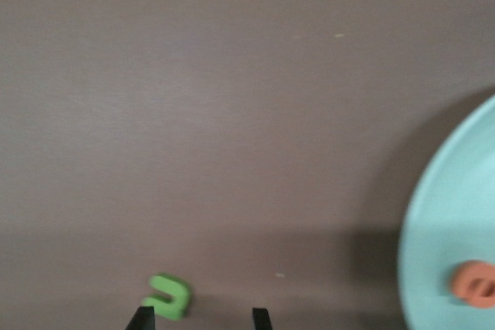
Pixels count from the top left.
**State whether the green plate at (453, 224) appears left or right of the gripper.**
right

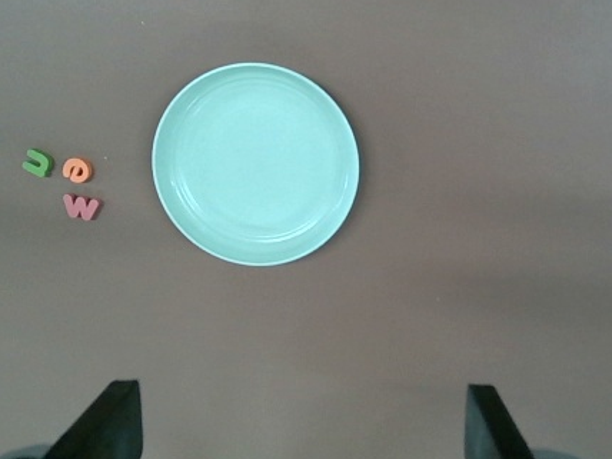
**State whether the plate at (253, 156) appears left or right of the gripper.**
left

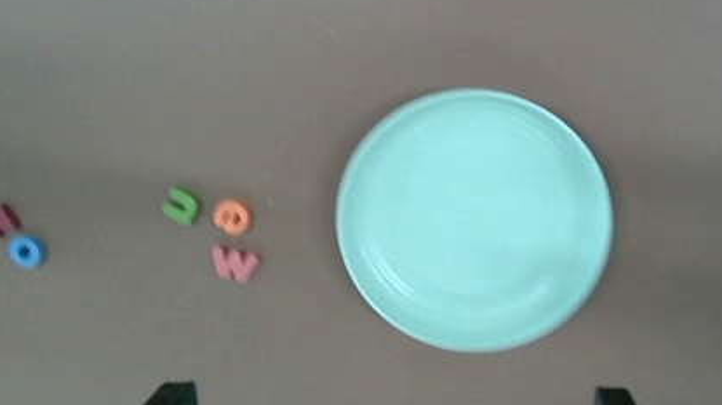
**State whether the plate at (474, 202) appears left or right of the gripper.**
right

